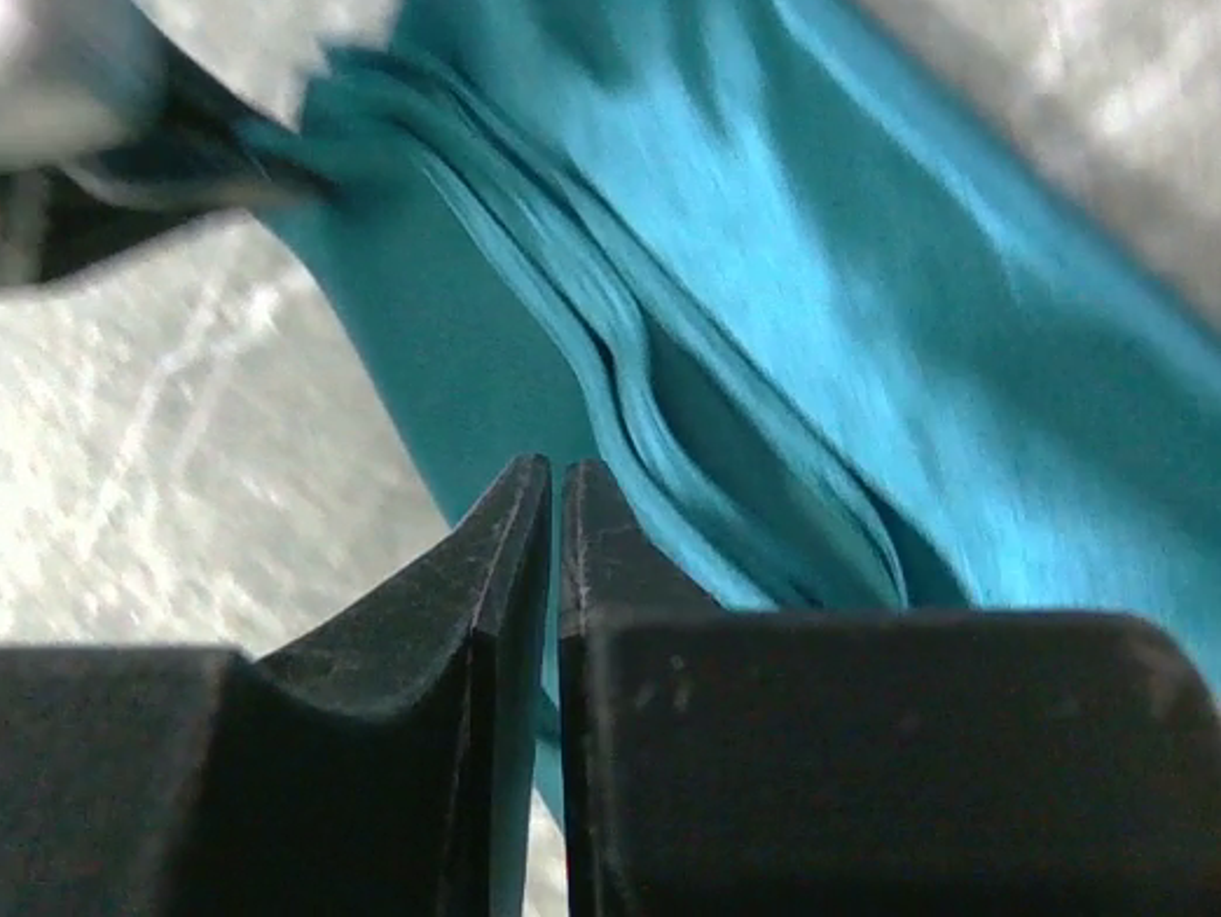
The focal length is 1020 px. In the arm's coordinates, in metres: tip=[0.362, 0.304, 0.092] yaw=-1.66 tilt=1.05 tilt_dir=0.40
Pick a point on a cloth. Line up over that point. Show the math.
Cloth: pixel (693, 260)
Going straight down, the gripper lands at: (809, 442)
Offset right in the picture: about -0.028 m
Offset up in the picture: about 0.039 m
Picture right, in the arm's axes = (cos(yaw), sin(yaw)) = (cos(-1.66), sin(-1.66)) = (-0.089, -0.996)
Picture up, in the arm's axes = (-sin(yaw), cos(yaw)) = (0.996, -0.089)
Move = offset right * picture right + offset up * picture up = -0.028 * (-0.089, -0.996) + 0.039 * (0.996, -0.089) = (0.041, 0.024) m
Goal = tip + move = (0.362, 0.304) + (0.041, 0.024) = (0.403, 0.328) m
Length of the move = sqrt(0.041^2 + 0.024^2) = 0.048 m
Already lined up (within 0.02 m)? 0.048 >= 0.02, so no
